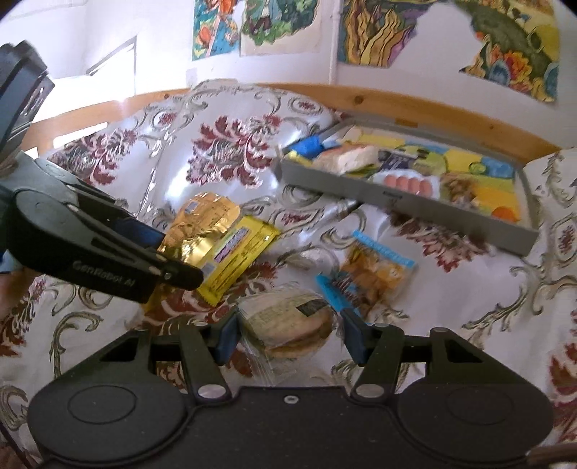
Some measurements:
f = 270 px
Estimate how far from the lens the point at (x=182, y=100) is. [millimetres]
Roughly 495 millimetres.

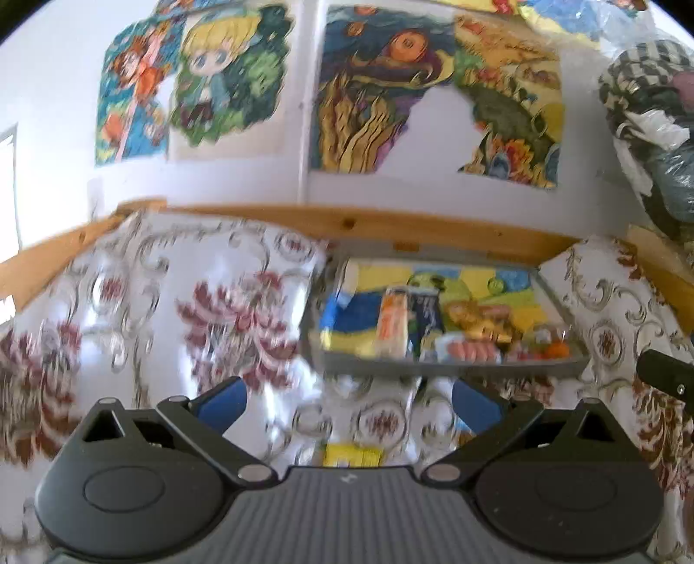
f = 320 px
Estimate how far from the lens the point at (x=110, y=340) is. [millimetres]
Roughly 293 millimetres.

